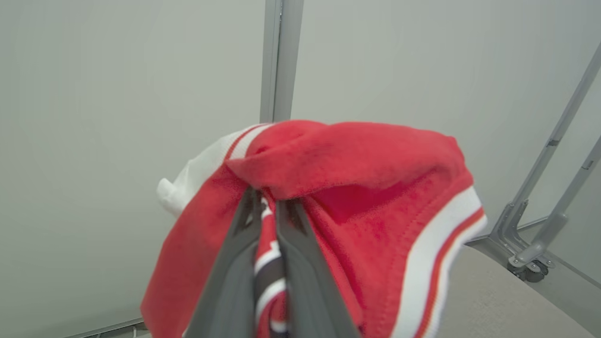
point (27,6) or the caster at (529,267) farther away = caster at (529,267)
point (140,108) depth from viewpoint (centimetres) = 48.5
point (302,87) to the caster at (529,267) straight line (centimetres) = 108.2
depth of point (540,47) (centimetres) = 78.4
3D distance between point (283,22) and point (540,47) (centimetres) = 70.5
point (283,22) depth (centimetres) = 51.8
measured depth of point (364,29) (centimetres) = 57.9
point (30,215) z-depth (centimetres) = 49.1
